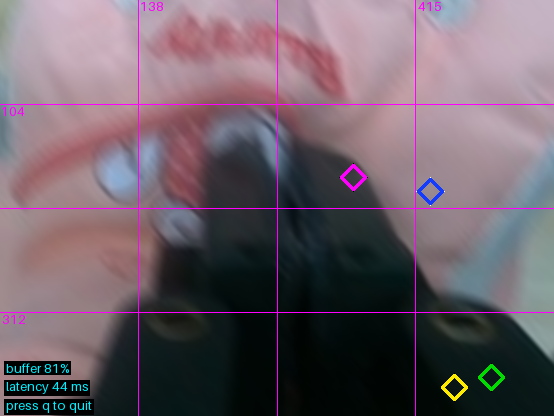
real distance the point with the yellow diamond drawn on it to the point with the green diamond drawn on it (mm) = 4
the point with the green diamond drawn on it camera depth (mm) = 66
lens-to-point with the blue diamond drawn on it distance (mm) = 128
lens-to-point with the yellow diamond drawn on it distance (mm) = 65
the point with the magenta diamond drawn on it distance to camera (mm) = 99
